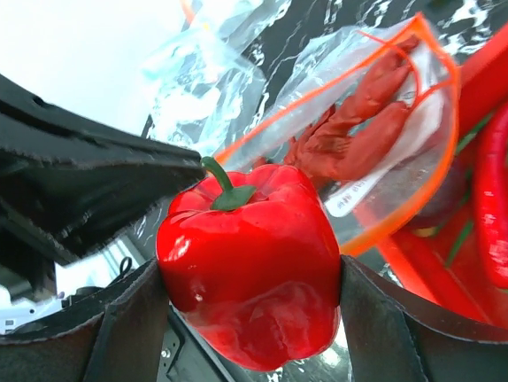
Question: How much jaw opening does the red pepper at (249, 259) require? Use a full sentence.
Answer: Measured across, the red pepper at (249, 259) comes to 7 centimetres.

Question: How far is the red pepper at (249, 259) located from the bag at (366, 207)? Use a full sentence.
Answer: The real-world distance between the red pepper at (249, 259) and the bag at (366, 207) is approximately 14 centimetres.

Question: Which one is closer up, the red pepper at (249, 259) or the bag at (366, 207)? Use a full sentence.
Answer: Measured from the camera, the closer of the red pepper at (249, 259) and the bag at (366, 207) is the red pepper.

